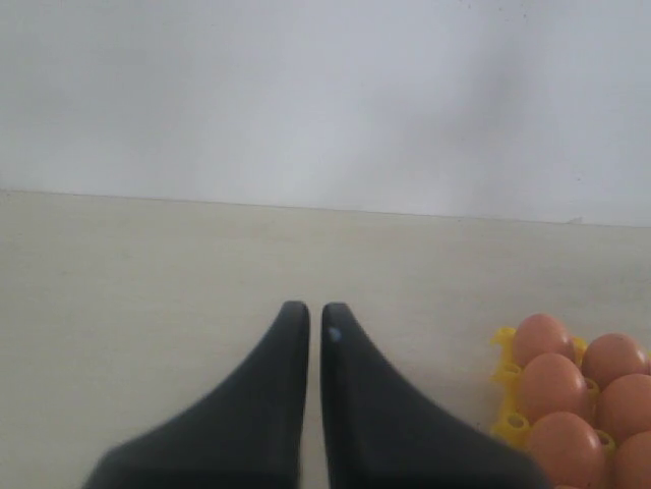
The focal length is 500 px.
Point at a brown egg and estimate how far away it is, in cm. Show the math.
Pixel: (625, 401)
Edges: (623, 377), (623, 441)
Size in pixels = 441 − 377 = 64 px
True size ≈ 3.7 cm
Distance from the camera = focal length × true size ÷ size in pixels = 500 × 3.7 ÷ 64 = 28.9 cm
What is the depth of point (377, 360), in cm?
8.8
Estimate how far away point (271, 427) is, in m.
0.06
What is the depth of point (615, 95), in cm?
55.8
